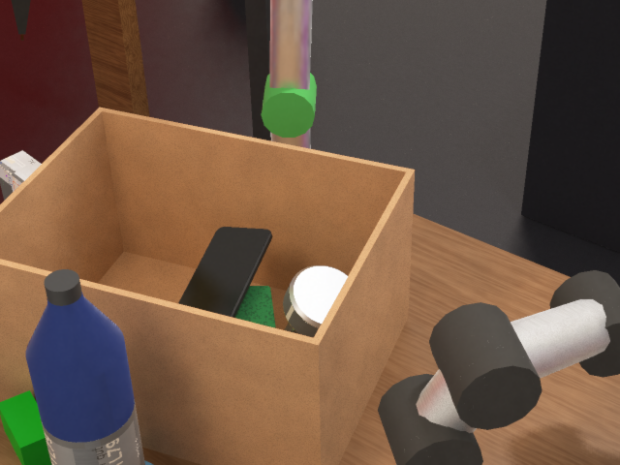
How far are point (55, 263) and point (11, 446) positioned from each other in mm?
223

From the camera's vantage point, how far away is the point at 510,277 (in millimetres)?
1425

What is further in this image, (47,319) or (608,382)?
(608,382)

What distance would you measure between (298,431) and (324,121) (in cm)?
204.3

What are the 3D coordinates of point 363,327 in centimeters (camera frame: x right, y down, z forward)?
(5.6, 10.0, 116.5)

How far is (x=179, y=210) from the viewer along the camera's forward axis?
54.96 inches

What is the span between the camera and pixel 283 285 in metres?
1.406

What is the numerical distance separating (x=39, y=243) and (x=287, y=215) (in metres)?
0.291

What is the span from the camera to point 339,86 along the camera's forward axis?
3.225 m

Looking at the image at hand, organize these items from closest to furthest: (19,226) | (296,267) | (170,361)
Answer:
(170,361), (19,226), (296,267)

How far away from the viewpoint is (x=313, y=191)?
1.297m

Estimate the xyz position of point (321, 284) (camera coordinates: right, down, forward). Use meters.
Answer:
(0.012, 0.057, 1.232)

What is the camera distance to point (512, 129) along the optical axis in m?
3.026

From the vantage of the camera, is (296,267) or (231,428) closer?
(231,428)

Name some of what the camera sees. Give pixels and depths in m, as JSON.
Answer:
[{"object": "block", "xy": [25, 429], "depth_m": 1.177}, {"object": "bottle", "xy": [82, 380], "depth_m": 0.968}]

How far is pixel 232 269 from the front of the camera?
1233mm

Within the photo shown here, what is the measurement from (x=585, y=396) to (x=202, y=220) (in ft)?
1.662

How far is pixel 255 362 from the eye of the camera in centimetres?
106.1
